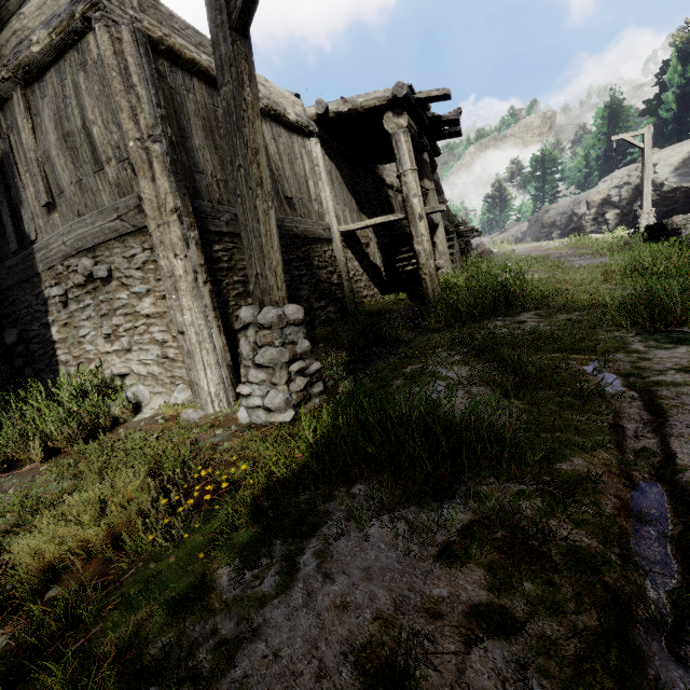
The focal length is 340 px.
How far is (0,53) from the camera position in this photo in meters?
5.02

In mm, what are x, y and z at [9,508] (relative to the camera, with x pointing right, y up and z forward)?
(-2966, -1443, 3047)

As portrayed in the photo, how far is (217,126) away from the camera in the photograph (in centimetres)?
556

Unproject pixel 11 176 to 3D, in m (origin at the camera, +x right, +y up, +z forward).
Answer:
(-5.18, 2.62, 5.36)

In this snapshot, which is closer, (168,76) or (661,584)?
(661,584)

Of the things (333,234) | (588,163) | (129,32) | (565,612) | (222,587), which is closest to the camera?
(565,612)

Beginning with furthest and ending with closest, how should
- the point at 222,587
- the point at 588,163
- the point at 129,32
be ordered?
1. the point at 588,163
2. the point at 129,32
3. the point at 222,587

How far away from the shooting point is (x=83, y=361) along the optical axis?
218 inches

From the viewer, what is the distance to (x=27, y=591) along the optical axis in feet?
6.93

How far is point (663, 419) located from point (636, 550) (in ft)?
4.39

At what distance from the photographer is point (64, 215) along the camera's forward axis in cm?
506

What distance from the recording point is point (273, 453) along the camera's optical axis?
118 inches

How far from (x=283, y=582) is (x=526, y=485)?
1489 millimetres

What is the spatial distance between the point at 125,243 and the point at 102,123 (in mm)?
1462

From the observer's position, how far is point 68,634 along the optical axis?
166cm

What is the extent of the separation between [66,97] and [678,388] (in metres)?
7.59

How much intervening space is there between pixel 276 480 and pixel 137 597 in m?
0.99

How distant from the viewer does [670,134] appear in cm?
2908

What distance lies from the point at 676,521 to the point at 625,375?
6.16ft

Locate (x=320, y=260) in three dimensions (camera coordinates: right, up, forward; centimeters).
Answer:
(-56, 194, 789)

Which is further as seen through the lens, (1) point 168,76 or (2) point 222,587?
(1) point 168,76

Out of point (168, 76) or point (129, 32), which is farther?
point (168, 76)

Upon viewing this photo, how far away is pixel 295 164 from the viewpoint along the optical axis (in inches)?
301
